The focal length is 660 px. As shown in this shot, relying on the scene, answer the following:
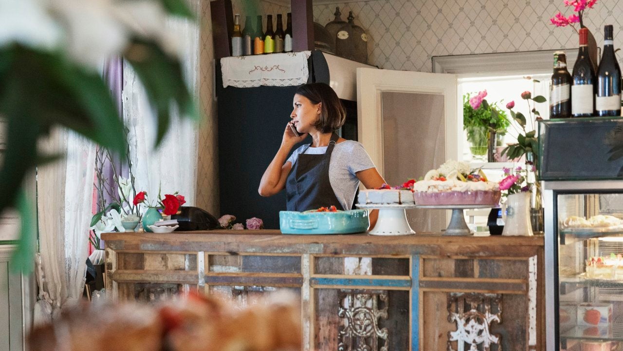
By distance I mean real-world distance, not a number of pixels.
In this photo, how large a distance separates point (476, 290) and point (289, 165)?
1.09 meters

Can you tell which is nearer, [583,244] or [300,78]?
[583,244]

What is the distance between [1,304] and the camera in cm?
269

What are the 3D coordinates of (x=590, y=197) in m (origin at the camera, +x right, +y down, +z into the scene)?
(1.08, 0.08, 2.55)

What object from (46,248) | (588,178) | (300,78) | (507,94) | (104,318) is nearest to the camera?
(104,318)

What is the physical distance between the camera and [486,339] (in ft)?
8.06

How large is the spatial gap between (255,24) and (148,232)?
2.74 meters

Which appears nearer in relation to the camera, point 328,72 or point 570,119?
point 570,119

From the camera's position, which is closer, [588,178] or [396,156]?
[588,178]

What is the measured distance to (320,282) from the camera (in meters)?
2.61

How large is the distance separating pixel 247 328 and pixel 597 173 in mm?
2389

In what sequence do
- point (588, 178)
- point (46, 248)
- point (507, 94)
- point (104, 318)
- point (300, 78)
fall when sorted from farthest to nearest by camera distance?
1. point (507, 94)
2. point (300, 78)
3. point (46, 248)
4. point (588, 178)
5. point (104, 318)

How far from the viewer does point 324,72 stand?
4.20 m

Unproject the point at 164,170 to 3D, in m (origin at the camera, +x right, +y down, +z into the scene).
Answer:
(-0.89, -0.03, 3.98)

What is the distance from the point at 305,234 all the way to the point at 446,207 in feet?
1.84

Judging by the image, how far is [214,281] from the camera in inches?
108

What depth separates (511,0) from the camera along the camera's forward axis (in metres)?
4.83

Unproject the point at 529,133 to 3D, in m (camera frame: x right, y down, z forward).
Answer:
(0.89, -0.17, 2.69)

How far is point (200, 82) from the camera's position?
4.30m

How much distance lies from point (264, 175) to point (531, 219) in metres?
1.23

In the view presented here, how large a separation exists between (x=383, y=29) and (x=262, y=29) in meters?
1.13

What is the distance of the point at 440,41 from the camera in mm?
5012

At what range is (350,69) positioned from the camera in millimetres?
4590
